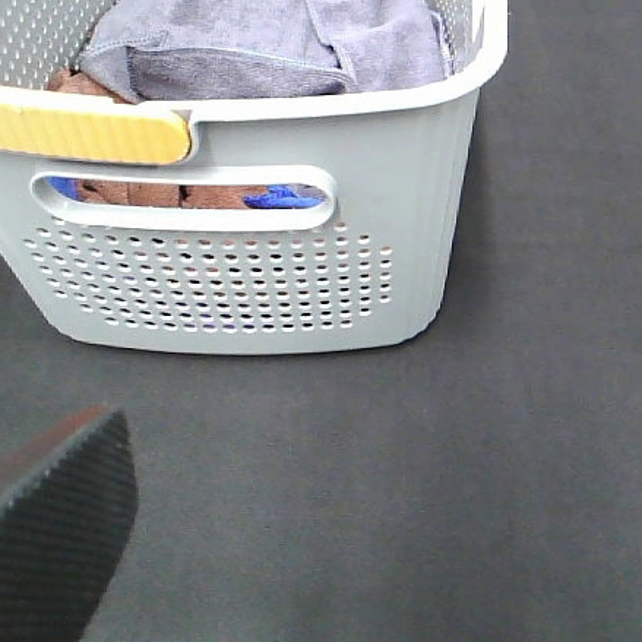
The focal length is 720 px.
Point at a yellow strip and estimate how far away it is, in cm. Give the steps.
Location: (68, 127)
Edges: (65, 159), (72, 93)
Apparent size = sqrt((72 - 65)^2 + (159 - 93)^2) = 66 px
Physical size ≈ 2.5 cm
Depth = focal length * physical size / apparent size = 720 * 2.5 / 66 = 27.3 cm
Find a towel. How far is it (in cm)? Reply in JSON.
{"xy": [262, 21], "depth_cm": 51.4}
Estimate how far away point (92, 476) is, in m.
0.105
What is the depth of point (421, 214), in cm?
32.6
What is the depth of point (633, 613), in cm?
33.6
